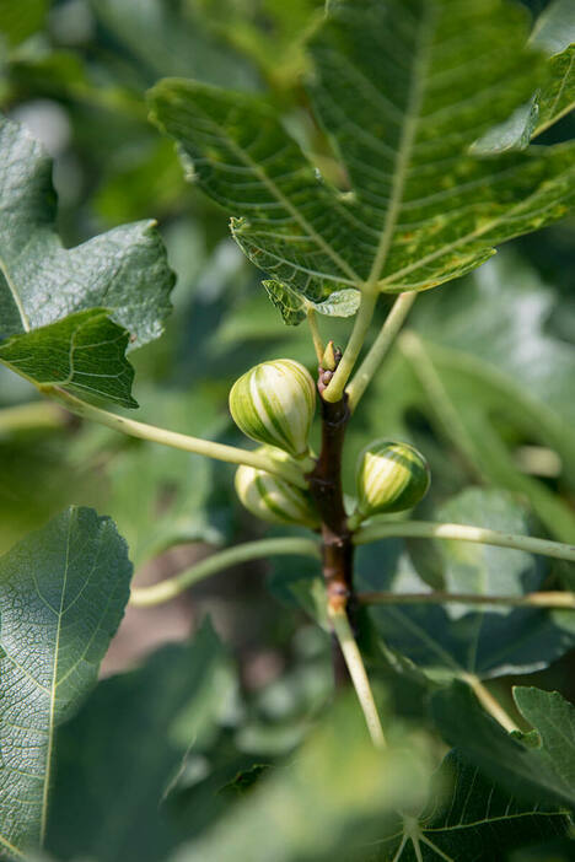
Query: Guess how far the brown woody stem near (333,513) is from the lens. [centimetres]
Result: 38.0 centimetres
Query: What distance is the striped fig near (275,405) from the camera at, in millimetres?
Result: 352 millimetres
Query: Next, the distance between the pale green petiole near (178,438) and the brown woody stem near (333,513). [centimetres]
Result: 5.5 centimetres
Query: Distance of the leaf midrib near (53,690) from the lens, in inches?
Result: 14.5 inches
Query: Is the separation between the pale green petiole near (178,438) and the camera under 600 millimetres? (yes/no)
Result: yes
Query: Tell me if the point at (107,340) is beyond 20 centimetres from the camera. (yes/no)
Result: yes
